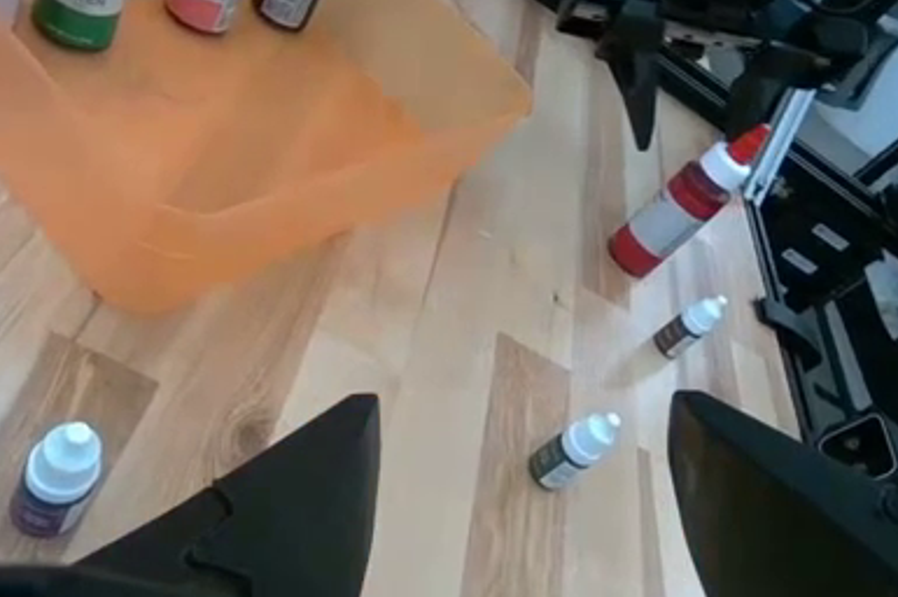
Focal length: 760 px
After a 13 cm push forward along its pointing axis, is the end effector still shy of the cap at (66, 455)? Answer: no
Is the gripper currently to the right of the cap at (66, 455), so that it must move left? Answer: yes
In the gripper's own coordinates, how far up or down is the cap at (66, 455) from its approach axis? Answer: down by 5.1 cm
